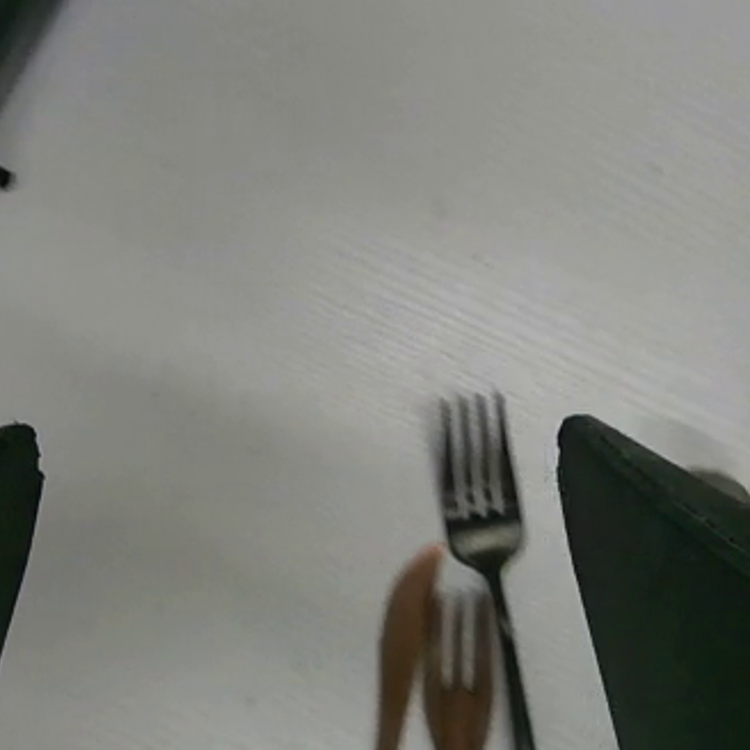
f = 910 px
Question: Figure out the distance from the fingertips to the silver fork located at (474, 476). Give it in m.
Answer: 0.167 meters

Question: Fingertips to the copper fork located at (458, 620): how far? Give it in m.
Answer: 0.180 meters

